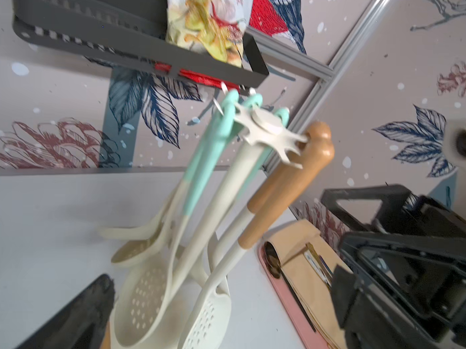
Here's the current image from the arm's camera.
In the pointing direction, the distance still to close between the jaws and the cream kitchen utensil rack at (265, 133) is 99mm.
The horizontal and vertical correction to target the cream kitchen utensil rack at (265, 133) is 32mm right and 24mm up.
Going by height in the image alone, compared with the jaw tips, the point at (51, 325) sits lower.
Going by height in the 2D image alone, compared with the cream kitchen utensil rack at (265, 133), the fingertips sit lower.
